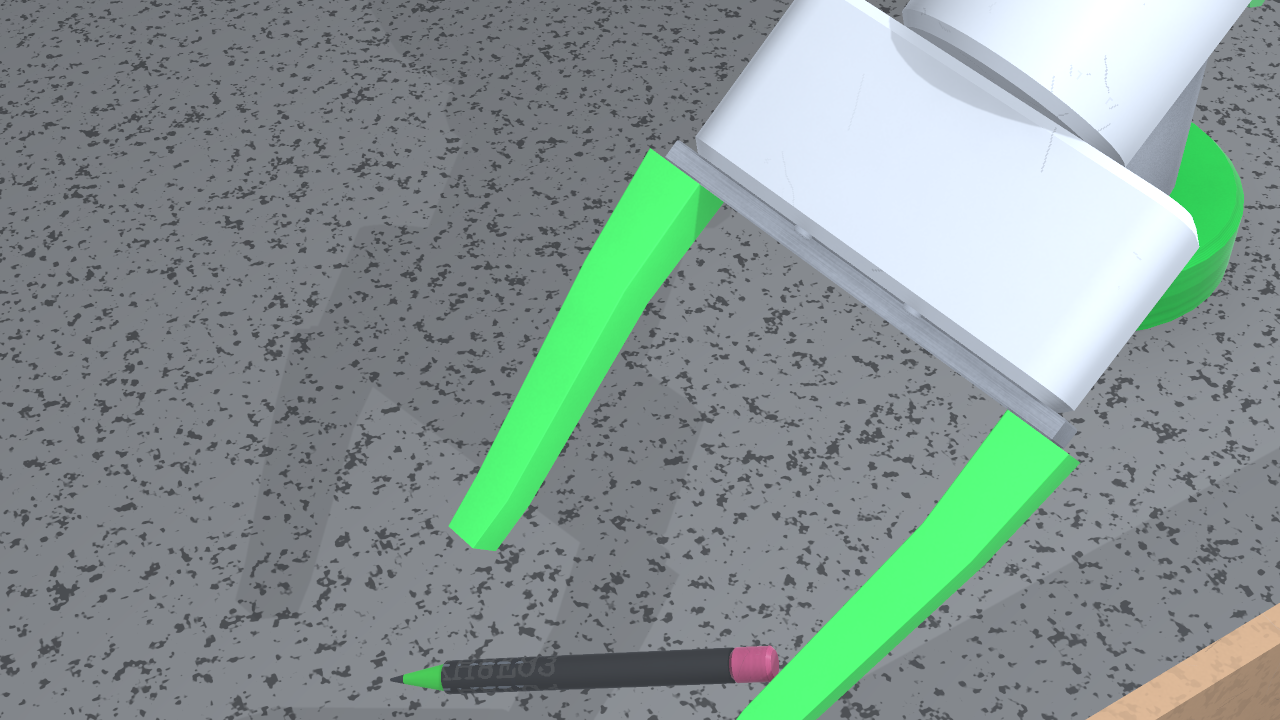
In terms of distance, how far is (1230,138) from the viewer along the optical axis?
80.7 cm

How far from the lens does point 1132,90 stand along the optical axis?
0.397 m

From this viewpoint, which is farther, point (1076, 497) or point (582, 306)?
point (1076, 497)

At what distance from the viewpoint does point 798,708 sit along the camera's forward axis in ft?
1.355

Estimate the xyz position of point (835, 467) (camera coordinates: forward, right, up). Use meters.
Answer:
(0.654, 0.073, -0.040)

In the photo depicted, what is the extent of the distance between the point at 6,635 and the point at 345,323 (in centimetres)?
18.7

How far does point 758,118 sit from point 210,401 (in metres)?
0.328

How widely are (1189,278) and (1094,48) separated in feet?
1.077

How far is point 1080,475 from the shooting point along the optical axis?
25.62 inches

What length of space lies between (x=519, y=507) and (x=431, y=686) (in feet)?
0.170

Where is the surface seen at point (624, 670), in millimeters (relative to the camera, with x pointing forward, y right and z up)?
(434, -4, -77)

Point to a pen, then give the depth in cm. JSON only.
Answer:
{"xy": [600, 671], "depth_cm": 43.6}

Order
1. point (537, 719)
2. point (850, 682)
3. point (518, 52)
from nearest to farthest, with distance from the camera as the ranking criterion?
point (850, 682) → point (537, 719) → point (518, 52)

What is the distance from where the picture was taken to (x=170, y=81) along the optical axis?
84.2cm

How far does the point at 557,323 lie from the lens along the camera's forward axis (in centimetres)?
45.2

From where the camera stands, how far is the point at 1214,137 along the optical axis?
0.807m

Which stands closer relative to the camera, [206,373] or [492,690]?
[492,690]

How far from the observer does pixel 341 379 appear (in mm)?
689
